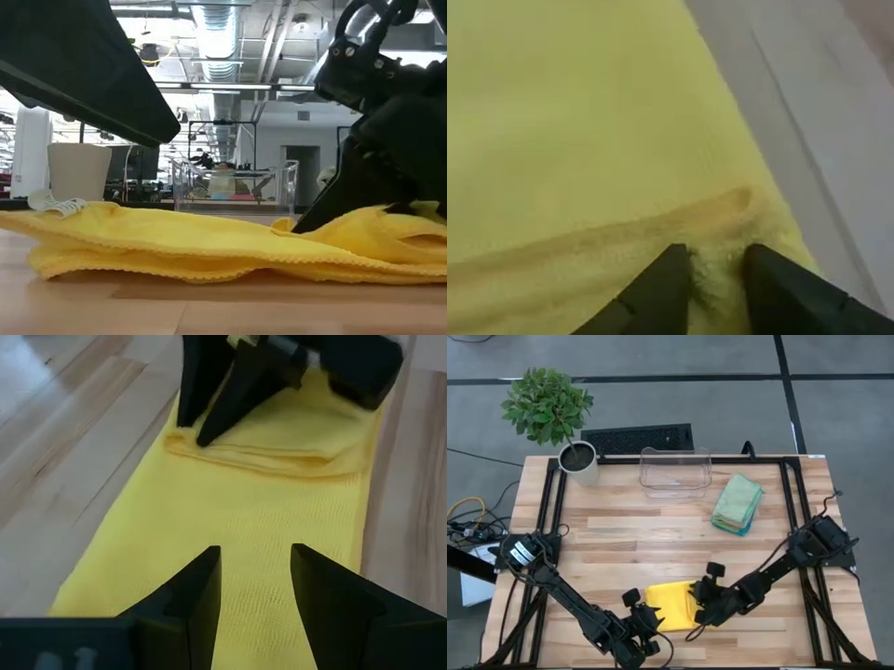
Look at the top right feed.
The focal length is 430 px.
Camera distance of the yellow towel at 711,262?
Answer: Approximately 4.3 in.
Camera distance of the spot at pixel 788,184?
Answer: Approximately 5.1 in.
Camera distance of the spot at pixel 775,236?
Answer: Approximately 4.5 in.
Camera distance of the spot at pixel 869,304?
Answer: Approximately 4.5 in.
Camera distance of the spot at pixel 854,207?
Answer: Approximately 5.1 in.
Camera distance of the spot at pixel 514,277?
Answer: Approximately 4.1 in.
